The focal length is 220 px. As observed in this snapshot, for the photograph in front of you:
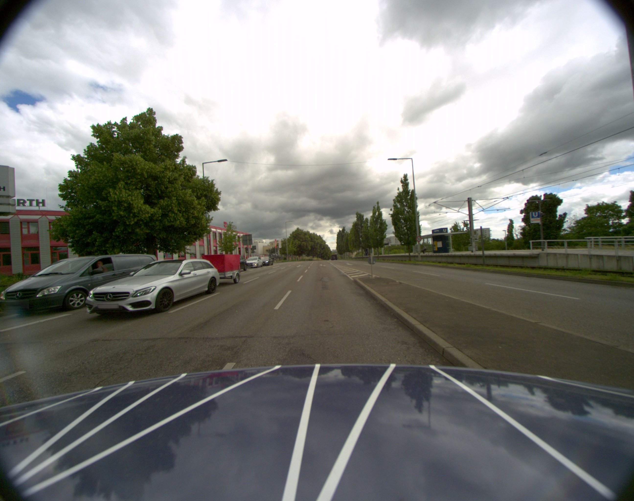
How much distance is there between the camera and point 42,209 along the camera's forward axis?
25878 millimetres

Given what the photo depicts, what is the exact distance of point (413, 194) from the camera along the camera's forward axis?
2615 centimetres

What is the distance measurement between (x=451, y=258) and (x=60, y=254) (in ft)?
151

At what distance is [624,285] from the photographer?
7631mm

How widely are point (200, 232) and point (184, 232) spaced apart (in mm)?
1411

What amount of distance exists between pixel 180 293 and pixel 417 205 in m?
26.0

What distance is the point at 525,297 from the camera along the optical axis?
714cm

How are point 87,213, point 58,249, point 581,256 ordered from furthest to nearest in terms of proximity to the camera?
point 58,249, point 581,256, point 87,213

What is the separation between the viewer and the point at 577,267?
47.3 feet

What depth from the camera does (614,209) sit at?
173 feet

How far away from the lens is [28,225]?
25.6m

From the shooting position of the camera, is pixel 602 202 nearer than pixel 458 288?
No

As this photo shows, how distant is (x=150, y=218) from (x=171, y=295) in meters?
9.59

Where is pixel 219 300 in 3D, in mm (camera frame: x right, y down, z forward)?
(-3717, 1770, 8373)

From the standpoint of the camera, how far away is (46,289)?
6814 millimetres

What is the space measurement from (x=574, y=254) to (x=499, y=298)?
13881 mm

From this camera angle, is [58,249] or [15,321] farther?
[58,249]

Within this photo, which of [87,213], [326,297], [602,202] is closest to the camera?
[326,297]

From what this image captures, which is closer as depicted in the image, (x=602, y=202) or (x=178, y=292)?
(x=178, y=292)

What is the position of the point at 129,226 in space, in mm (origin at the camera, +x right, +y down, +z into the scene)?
(-10389, -1479, 12264)

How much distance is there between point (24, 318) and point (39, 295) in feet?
5.20

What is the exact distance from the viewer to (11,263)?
2553 cm

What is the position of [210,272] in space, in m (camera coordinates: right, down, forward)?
(-4.44, 0.81, 9.15)
